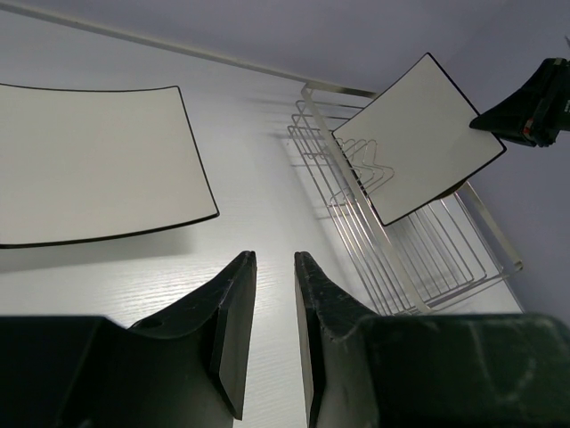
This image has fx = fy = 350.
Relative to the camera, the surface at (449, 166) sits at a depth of 52.8 centimetres.
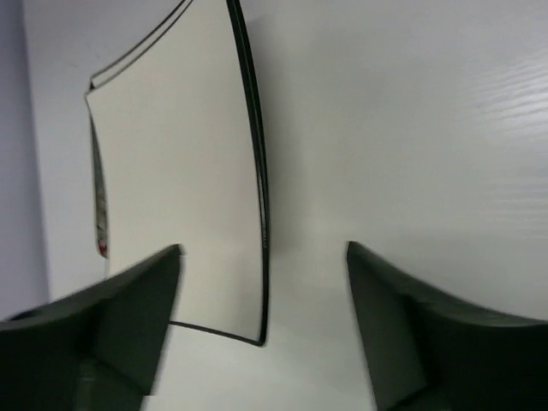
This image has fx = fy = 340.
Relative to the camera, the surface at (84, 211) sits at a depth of 40.9 centimetres.
